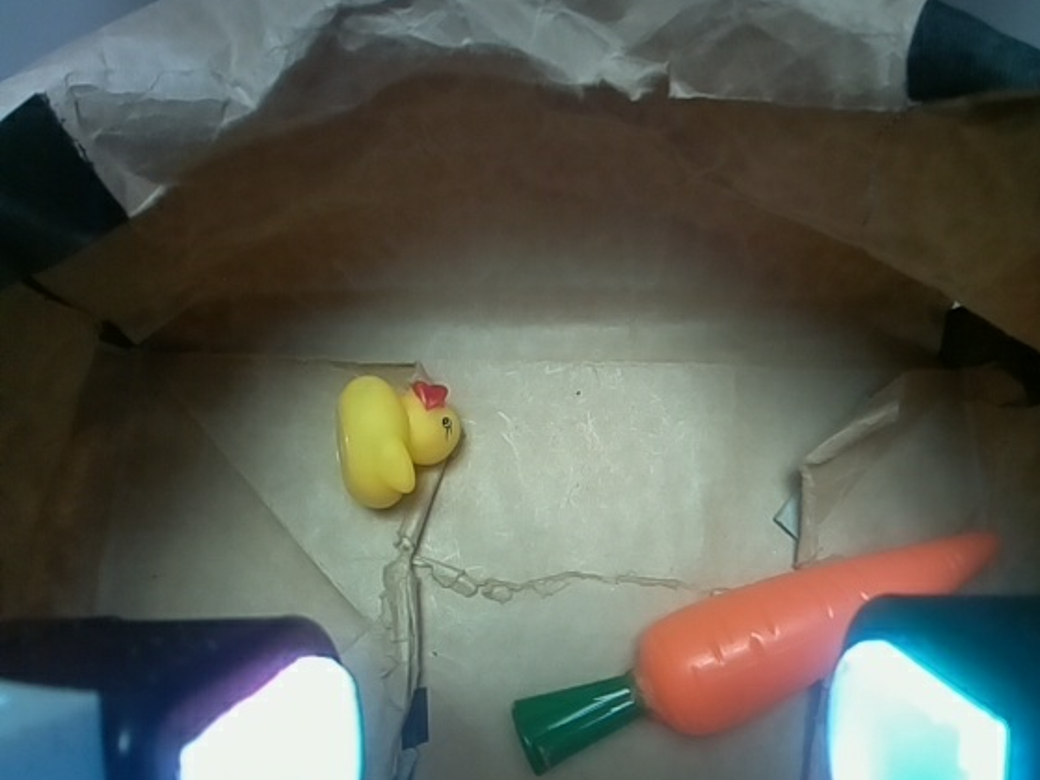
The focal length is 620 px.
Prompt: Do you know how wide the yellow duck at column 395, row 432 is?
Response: 2.9 cm

